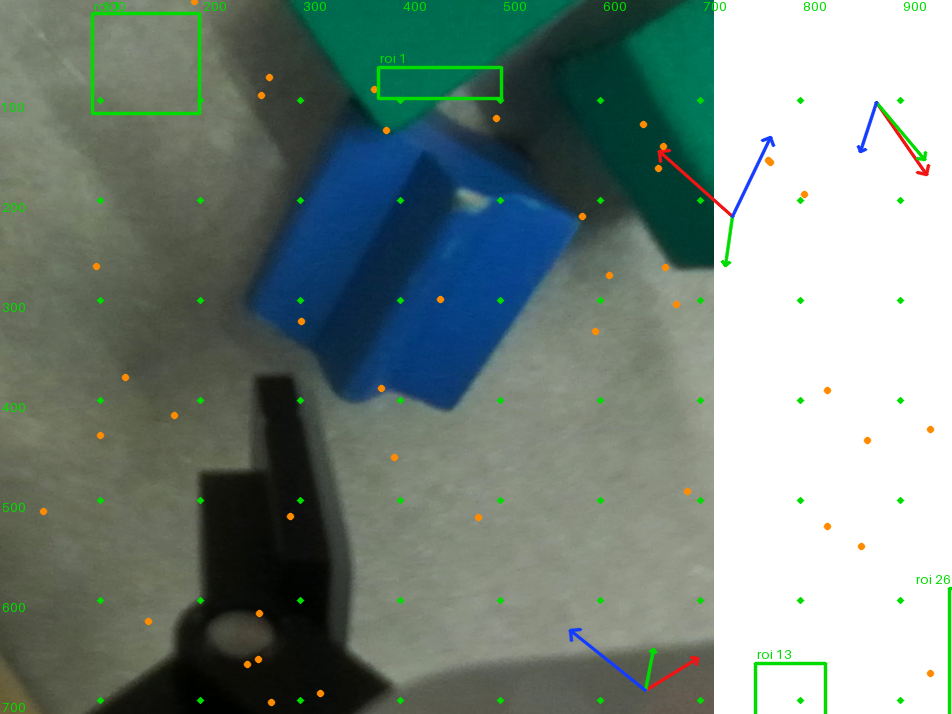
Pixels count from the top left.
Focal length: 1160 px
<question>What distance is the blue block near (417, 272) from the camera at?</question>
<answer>Somewhere near 7.0 inches.</answer>
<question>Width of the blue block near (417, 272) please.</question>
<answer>Roughly 1.6 inches.</answer>
